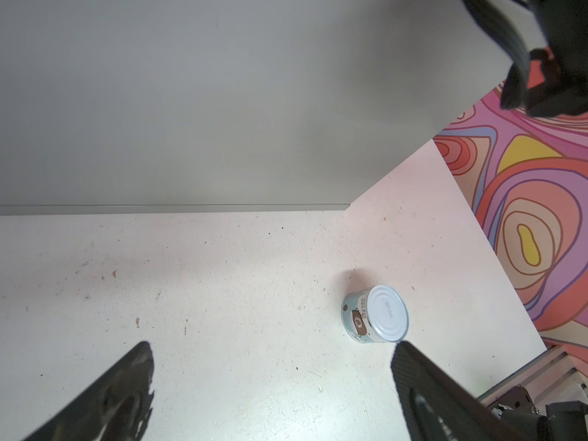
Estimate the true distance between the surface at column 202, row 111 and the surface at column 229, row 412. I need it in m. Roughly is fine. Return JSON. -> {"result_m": 0.31}
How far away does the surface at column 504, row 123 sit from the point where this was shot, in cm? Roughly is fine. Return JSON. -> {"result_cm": 67}
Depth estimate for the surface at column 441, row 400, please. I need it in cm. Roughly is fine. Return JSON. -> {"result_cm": 7}
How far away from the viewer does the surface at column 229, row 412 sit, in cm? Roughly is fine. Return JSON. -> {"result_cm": 29}
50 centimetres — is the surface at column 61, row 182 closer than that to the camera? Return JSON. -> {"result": true}
